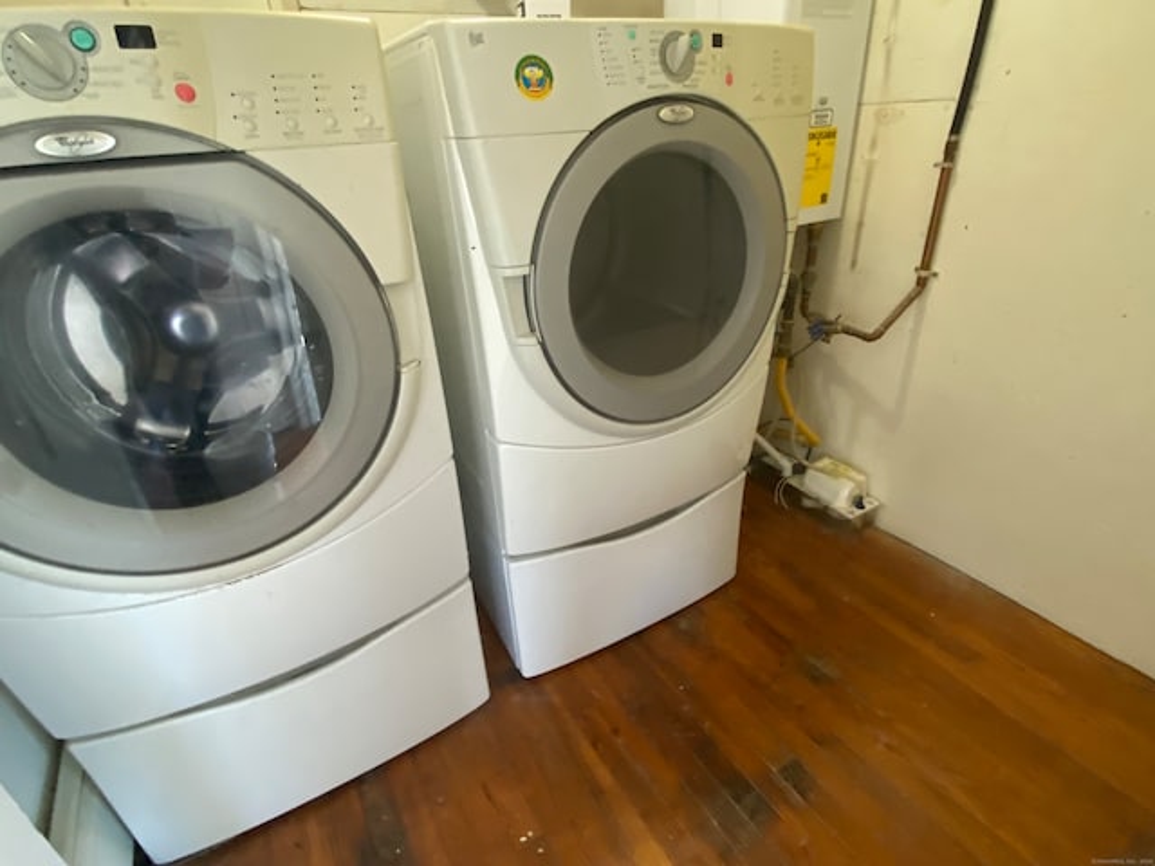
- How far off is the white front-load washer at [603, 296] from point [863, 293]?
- 0.85 m
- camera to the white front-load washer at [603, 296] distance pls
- 1.29 m
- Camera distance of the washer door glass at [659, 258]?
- 1.33 m
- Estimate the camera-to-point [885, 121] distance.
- 1.66 m
